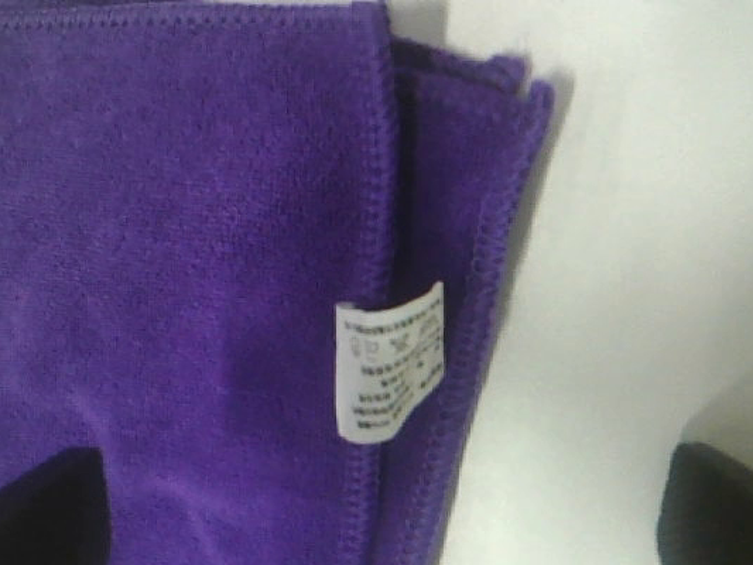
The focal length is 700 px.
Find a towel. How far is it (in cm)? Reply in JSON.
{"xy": [156, 324], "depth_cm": 16.2}
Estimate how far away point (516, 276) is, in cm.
13.5
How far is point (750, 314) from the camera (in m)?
0.122
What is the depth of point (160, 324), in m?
0.162
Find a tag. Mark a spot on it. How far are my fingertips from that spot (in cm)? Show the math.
Where the fingertips would meet: at (384, 498), depth ≈ 12.0 cm
Tag: at (390, 365), depth ≈ 12.7 cm
Ahead = object depth - fingertip depth = 12.7 - 12.0 = 0.7 cm
Right of the fingertips ≈ 0.1 cm
Down from the fingertips ≈ -2.2 cm
Total distance = √(ahead² + right² + down²) = √(0.7² + 0.1² + (-2.2)²) = 2.3 cm
